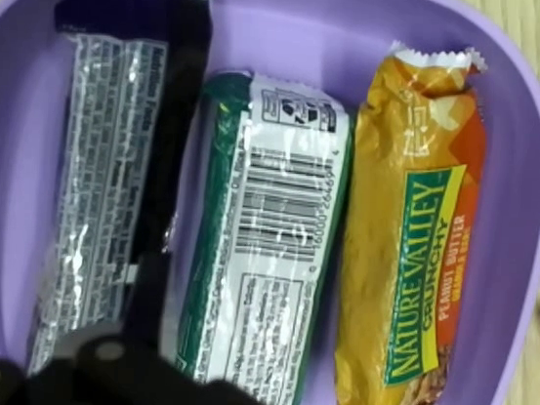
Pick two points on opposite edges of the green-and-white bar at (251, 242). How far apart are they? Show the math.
Real span ≈ 3.8 cm
Opposite edges: (203, 233), (329, 257)
Span in pixels = √((329 - 203)² + (257 - 233)²) = 128 px
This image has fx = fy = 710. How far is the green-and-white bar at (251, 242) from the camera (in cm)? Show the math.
Depth = focal length × real span / span in pixels = 710 × 3.8 / 128 = 21.1 cm
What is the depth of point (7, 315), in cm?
23.2
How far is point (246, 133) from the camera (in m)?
0.203
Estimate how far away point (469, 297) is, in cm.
24.8
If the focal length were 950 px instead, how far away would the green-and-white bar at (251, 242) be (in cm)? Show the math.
Depth = focal length × real span / span in pixels = 950 × 3.8 / 128 = 28.2 cm
